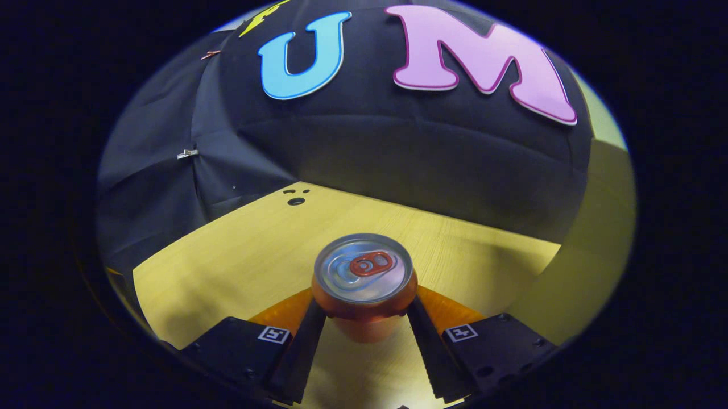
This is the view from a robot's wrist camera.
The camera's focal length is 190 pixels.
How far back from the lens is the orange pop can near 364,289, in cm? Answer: 8.2 centimeters
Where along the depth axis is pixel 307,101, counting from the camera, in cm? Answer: 34.6 centimeters
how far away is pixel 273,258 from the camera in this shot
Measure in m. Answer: 0.306 meters
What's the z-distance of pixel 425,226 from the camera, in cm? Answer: 38.9 centimeters
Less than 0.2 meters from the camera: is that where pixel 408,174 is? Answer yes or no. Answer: no
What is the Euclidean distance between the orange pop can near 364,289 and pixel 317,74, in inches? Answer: 16.8 inches
